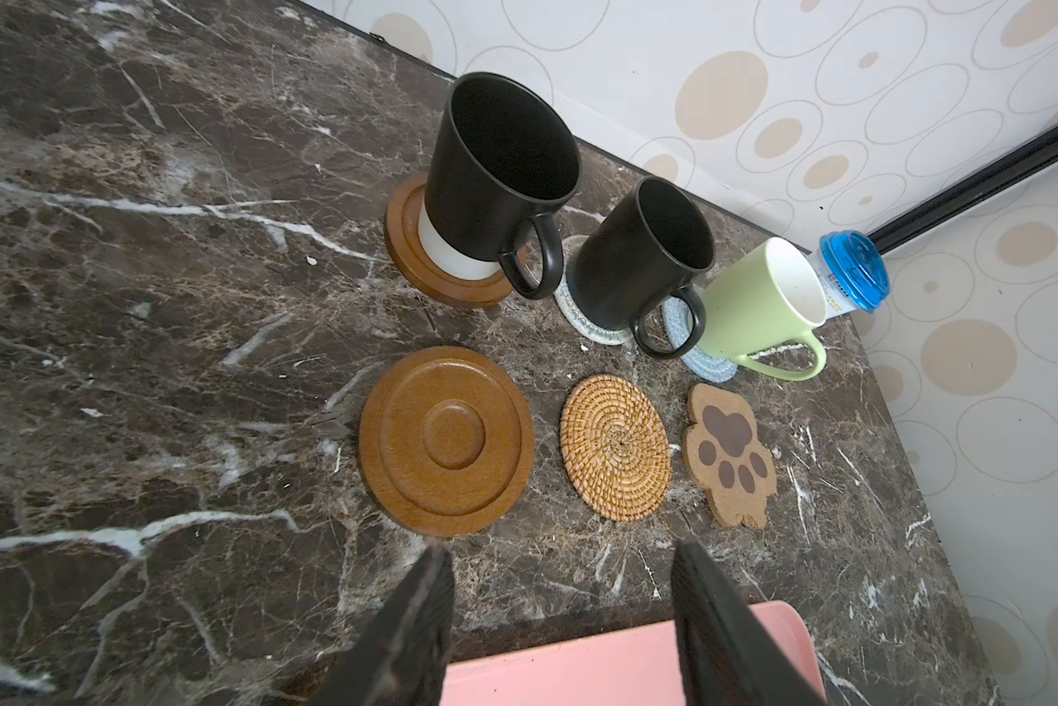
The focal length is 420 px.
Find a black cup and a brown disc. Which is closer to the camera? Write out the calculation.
Black cup: pixel (640, 261), depth ≈ 30.7 cm
Brown disc: pixel (448, 423), depth ≈ 26.7 cm
Compare the depths: 26.7 < 30.7
Closer: brown disc
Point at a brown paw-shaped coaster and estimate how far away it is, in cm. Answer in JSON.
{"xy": [728, 460], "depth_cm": 38.8}
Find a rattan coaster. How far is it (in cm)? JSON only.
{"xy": [611, 429], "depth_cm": 33.5}
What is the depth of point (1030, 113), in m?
0.541
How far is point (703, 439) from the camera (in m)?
0.381
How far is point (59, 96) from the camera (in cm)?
23.3
